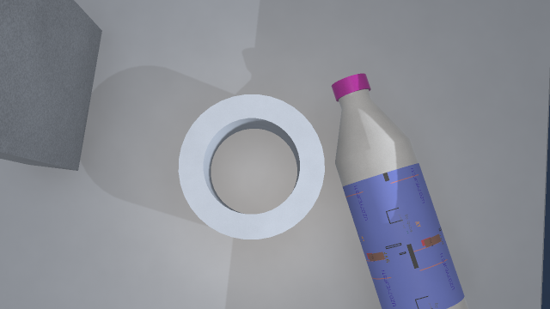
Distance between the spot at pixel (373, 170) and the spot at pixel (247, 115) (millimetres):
107
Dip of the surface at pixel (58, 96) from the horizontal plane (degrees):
90
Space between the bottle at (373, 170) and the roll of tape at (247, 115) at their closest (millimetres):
10
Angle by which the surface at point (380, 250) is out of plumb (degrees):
44
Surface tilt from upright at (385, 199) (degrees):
74
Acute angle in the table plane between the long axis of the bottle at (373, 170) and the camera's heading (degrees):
17
